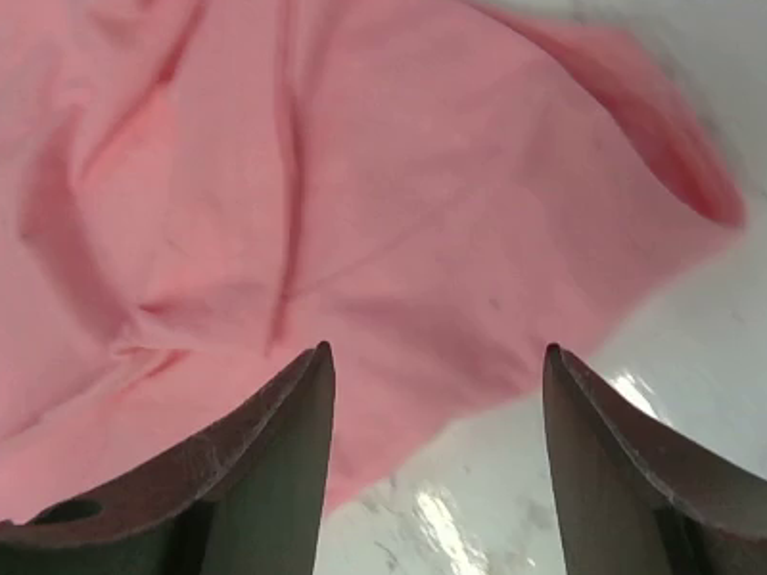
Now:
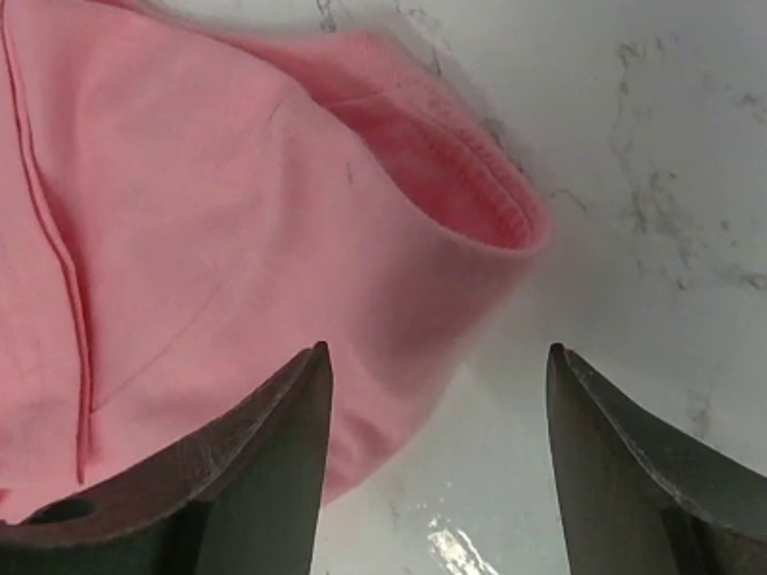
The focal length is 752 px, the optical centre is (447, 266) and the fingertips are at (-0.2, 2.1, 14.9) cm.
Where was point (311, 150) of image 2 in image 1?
[561, 117]
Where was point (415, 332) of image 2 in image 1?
[617, 274]
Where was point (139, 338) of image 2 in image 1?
[343, 246]
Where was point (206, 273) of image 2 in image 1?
[424, 201]
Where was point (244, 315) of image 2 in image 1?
[452, 242]
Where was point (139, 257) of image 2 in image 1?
[360, 178]
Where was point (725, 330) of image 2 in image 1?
out of view
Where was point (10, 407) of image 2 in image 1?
[210, 283]
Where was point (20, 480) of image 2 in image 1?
[214, 344]
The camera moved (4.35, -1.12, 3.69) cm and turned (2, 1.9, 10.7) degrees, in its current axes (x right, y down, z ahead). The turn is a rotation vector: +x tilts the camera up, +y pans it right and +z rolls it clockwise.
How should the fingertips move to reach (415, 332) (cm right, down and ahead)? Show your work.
In image 1: (617, 274)
Lens distortion: small
With the camera's turn undone = (617, 274) rotated by (-2, -1.9, -10.7) degrees = (592, 271)
Shift in x = 592 - 415 = 177 px
Pixels from centre = 592 - 447 = 145 px
Depth = (focal length · move right - pixels from centre · move ahead) / shift = (752 · 4.35 - 145 · 3.69) / 177 = (3271.2 - 535.05) / 177 = 2736.15 / 177 = 15.5 cm
Right of the camera = (x - centre x) · depth / focal length = (415 - 447) · 15.5 / 752 = -0.7 cm
Down from the camera = (y - centre y) · depth / focal length = (332 - 266) · 15.5 / 752 = 1.4 cm
Offset = (right, down, depth) - fingertips = (-0.7, 1.4, 15.5) - (-0.2, 2.1, 14.9) = (-0.5, -0.7, 0.6) cm
Between the fingers? maybe
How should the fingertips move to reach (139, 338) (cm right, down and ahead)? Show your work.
In image 1: (343, 246)
Lens distortion: small
With the camera's turn undone = (343, 246) rotated by (-2, -1.9, -10.7) degrees = (318, 294)
Shift in x = 318 - 139 = 179 px
Pixels from centre = 318 - 447 = -129 px
Depth = (focal length · move right - pixels from centre · move ahead) / shift = (752 · 4.35 - (-129) · 3.69) / 179 = (3271.2 - (-476.01)) / 179 = 3747.21 / 179 = 20.9 cm
Right of the camera = (x - centre x) · depth / focal length = (139 - 447) · 20.9 / 752 = -8.6 cm
Down from the camera = (y - centre y) · depth / focal length = (338 - 266) · 20.9 / 752 = 2.0 cm
Offset = (right, down, depth) - fingertips = (-8.6, 2.0, 20.9) - (-0.2, 2.1, 14.9) = (-8.4, -0.1, 6.0) cm
Between the fingers? no
